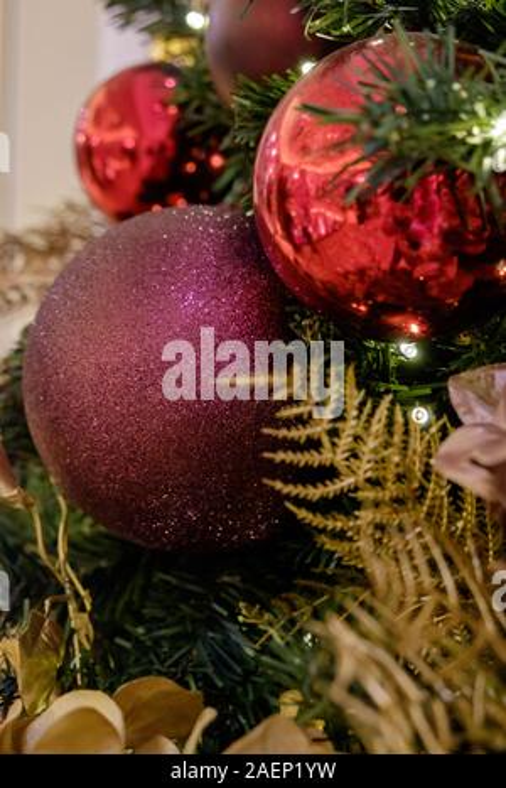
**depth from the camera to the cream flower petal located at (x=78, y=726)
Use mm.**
587 millimeters

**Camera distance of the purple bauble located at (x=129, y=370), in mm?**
708 millimeters

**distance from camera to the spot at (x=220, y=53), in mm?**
786 millimeters

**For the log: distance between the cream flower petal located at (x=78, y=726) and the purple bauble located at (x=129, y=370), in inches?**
7.0 inches

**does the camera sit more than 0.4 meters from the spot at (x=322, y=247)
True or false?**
true

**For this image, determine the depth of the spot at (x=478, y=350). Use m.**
0.704 meters

